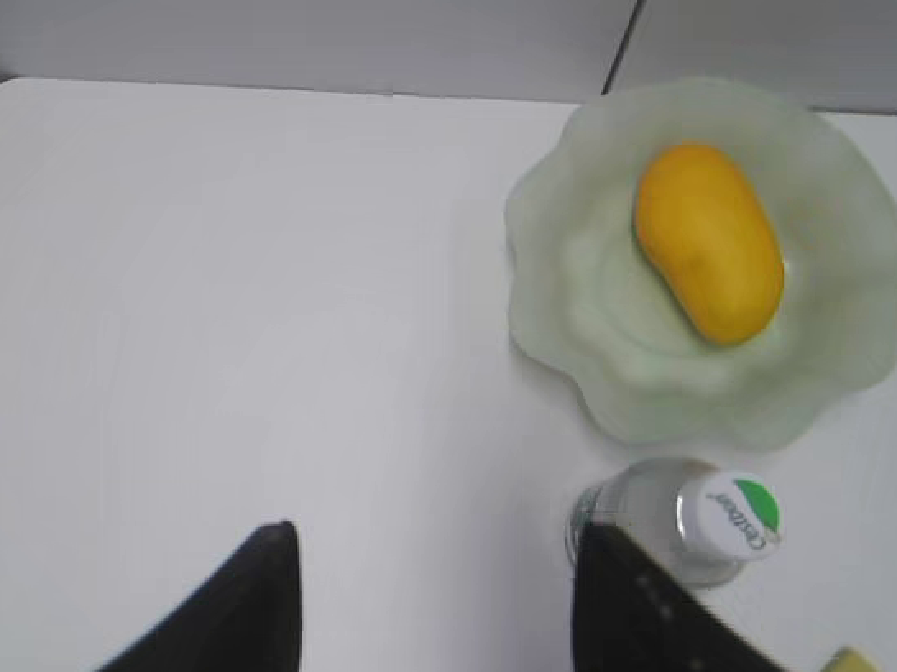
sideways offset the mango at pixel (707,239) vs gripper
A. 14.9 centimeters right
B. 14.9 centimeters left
A.

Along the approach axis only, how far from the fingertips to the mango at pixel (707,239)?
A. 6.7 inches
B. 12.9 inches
B.

